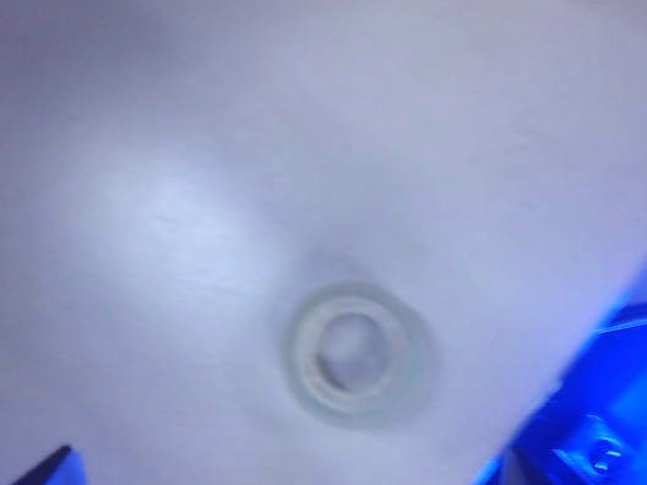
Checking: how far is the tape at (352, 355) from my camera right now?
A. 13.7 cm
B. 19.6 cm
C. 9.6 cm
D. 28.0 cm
B

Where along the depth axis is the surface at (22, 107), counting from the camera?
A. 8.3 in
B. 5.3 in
A

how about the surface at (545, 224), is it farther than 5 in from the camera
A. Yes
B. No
A

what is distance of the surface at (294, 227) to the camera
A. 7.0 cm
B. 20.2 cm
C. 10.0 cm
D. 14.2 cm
B

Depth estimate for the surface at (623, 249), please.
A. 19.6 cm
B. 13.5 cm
A

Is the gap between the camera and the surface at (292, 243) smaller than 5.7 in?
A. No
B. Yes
A

